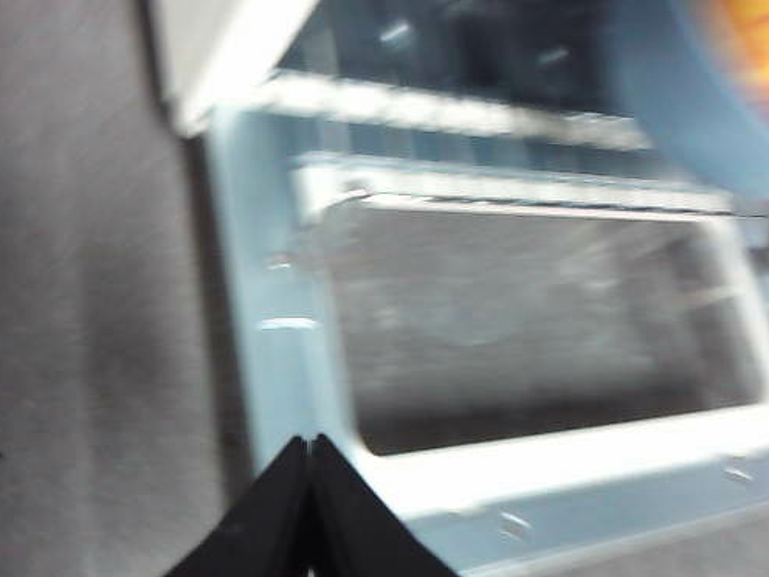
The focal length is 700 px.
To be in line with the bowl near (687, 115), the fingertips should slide 144 mm right.
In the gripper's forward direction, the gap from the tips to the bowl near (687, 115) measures 174 mm.
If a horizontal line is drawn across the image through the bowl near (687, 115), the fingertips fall below it.
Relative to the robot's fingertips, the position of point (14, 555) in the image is lower.
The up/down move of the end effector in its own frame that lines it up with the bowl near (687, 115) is 36 mm up.
